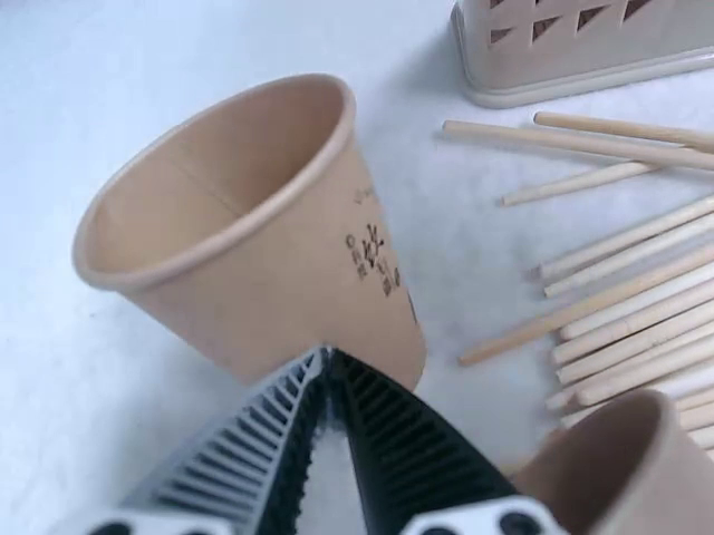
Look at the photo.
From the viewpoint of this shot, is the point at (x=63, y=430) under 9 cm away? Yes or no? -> no
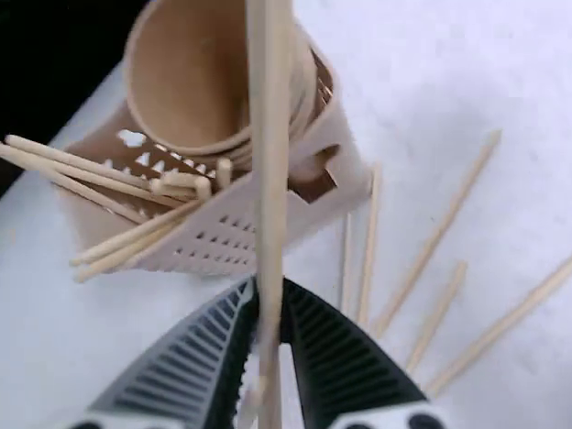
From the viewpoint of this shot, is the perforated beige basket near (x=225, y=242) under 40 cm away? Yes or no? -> yes
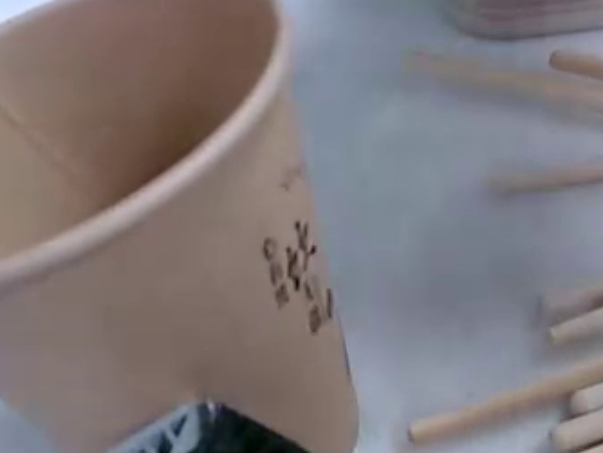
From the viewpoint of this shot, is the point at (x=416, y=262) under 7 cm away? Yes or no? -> no
